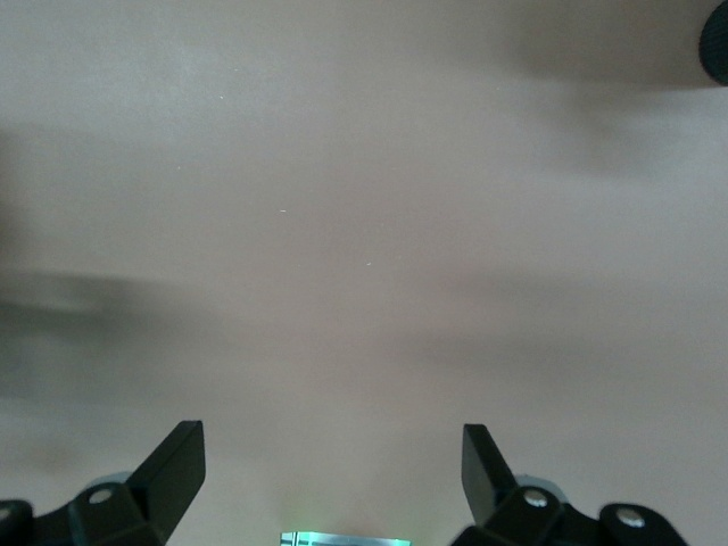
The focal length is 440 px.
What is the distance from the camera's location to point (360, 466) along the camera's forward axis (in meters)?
0.629

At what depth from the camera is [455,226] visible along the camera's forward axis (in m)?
0.543

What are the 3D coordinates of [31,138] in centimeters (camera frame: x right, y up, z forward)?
(-39.2, 15.9, 50.9)

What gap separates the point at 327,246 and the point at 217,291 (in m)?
0.152

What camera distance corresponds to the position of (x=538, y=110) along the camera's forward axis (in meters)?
0.511

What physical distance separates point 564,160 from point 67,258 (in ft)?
2.043

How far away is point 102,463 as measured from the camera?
0.621 m

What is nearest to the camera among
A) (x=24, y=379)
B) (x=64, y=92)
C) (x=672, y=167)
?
(x=64, y=92)

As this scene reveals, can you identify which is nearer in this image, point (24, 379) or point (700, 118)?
point (700, 118)

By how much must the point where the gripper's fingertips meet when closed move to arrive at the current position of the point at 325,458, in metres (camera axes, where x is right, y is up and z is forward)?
(-0.047, -0.202, 0.460)

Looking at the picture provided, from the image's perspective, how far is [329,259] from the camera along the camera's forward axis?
551 millimetres

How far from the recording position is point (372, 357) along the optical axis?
0.585 metres

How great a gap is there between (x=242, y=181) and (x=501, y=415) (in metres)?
0.463

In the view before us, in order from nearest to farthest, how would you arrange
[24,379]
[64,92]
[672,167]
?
[64,92] < [672,167] < [24,379]

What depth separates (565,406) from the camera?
60.9cm

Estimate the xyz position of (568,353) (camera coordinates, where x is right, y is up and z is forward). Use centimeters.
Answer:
(27.1, -10.5, 58.9)

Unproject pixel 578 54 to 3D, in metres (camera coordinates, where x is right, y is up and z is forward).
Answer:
(0.240, 0.251, 0.496)

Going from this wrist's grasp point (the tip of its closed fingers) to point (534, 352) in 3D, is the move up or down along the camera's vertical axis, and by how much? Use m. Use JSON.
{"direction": "down", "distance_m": 0.044}

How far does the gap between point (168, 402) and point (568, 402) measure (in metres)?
0.550

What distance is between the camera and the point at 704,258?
1.833 ft

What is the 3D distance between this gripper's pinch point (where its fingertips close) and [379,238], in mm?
396

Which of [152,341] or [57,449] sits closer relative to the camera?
[152,341]

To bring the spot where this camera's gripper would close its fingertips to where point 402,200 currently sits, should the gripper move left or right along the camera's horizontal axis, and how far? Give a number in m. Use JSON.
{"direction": "right", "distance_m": 0.054}

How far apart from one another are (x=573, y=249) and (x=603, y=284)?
0.064 m

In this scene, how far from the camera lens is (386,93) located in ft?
1.650

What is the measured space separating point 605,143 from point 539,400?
34.5 centimetres
